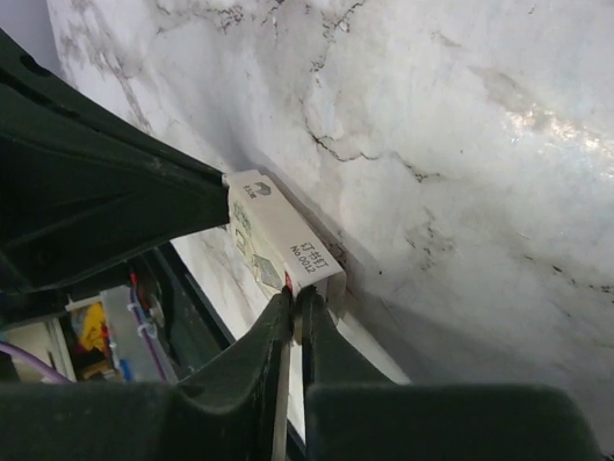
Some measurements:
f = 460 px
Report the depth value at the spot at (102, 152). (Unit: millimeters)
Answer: Roughly 145 millimeters from the viewpoint.
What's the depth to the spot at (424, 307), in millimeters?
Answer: 121 millimeters from the camera.
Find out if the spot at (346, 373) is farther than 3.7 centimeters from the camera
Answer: Yes.
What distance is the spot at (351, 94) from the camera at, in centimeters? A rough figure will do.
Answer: Somewhere near 13 centimeters.
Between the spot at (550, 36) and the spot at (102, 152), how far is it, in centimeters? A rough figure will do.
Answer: Straight line: 13 centimeters.
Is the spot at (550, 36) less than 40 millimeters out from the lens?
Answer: No.
